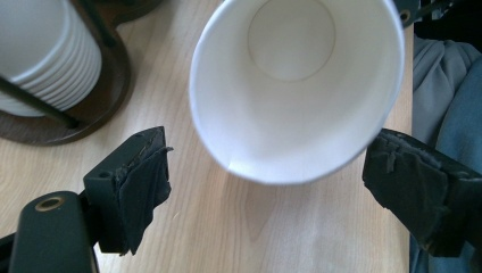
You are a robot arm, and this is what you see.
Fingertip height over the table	3 in
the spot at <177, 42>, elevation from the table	0 in
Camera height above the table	7 in
